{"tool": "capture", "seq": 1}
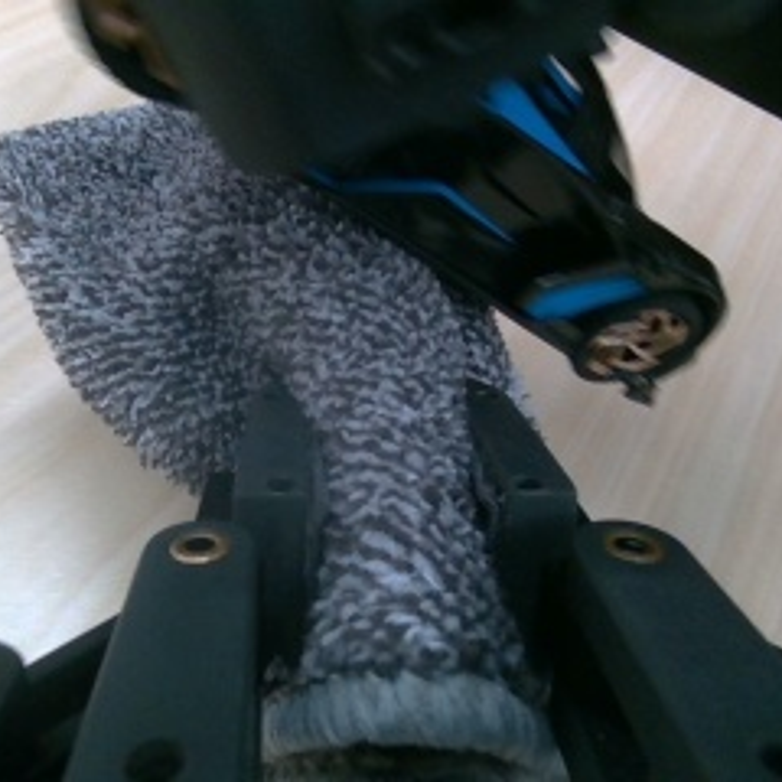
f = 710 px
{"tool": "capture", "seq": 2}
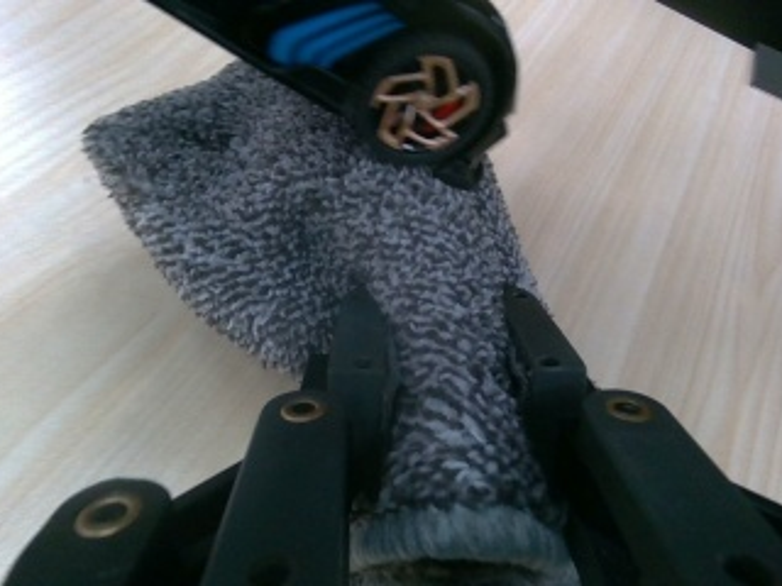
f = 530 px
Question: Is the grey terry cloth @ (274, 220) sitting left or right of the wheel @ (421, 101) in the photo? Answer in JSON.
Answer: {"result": "left"}

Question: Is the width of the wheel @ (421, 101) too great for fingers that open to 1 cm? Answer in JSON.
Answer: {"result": true}

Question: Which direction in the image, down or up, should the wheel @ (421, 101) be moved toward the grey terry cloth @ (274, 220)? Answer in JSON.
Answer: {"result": "down"}

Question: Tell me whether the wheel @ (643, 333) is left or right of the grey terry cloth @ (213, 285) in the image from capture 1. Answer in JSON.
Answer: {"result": "right"}

